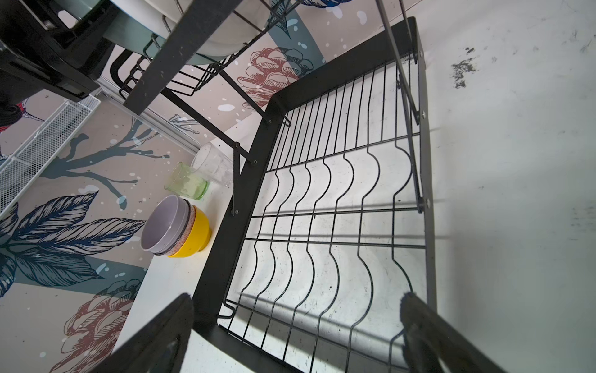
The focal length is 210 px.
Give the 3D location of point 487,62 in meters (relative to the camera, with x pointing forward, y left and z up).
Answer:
(0.257, -0.234, 0.139)

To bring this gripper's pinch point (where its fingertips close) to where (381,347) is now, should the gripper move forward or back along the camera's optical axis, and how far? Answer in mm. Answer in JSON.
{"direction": "forward", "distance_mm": 99}

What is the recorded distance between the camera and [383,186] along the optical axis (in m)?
0.257

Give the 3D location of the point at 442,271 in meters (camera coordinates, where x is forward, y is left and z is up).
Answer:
(0.190, -0.132, -0.075)

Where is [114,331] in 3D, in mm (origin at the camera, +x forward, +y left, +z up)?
(601, 527, -399)

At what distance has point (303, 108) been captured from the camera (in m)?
0.454

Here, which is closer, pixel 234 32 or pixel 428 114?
pixel 234 32

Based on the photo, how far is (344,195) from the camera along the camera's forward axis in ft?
0.912

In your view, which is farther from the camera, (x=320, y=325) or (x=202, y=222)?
(x=202, y=222)

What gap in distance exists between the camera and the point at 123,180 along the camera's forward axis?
2.269 ft

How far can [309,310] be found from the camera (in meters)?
0.245

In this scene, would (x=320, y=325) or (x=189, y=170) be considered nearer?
(x=320, y=325)

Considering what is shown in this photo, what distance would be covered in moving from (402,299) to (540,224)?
163 mm

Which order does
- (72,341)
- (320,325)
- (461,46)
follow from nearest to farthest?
(320,325) < (461,46) < (72,341)

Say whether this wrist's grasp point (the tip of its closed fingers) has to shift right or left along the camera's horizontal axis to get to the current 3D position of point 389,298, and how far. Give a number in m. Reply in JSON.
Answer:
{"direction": "right", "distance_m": 0.092}

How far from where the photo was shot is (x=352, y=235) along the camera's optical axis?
0.819 feet

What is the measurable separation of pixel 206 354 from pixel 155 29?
1.296 feet

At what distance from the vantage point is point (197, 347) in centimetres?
34.4

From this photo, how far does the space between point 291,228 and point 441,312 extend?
19.1cm

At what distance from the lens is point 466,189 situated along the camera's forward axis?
207 mm

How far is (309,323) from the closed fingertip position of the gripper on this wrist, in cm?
17.6

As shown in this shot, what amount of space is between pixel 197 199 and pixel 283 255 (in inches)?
16.75

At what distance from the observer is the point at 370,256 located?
230mm

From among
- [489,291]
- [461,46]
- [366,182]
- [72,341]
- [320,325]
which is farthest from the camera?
[72,341]

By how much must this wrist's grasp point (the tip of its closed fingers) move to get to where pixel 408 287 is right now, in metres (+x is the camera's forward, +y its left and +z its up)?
(0.106, -0.108, -0.043)

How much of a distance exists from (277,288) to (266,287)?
0.022m

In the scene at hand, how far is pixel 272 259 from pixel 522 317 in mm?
259
